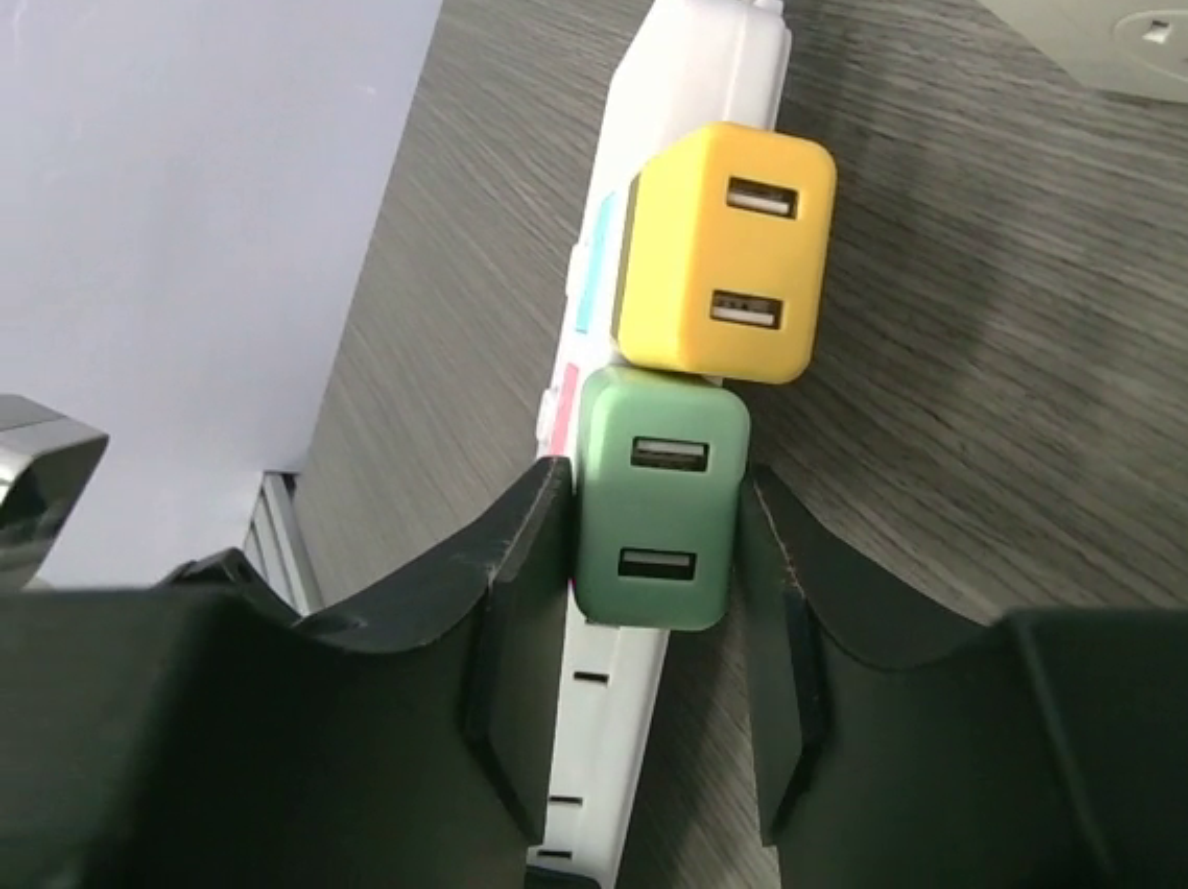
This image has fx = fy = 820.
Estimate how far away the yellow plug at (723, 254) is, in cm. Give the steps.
True size ≈ 3.9 cm
Edge pixels: (707, 375), (741, 125)
Size in pixels = √((741 − 707)² + (375 − 125)²) = 252 px
Distance = focal length × true size ÷ size in pixels = 820 × 3.9 ÷ 252 = 12.7 cm
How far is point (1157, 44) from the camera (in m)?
0.119
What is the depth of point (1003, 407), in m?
0.164
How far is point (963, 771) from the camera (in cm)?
4.6
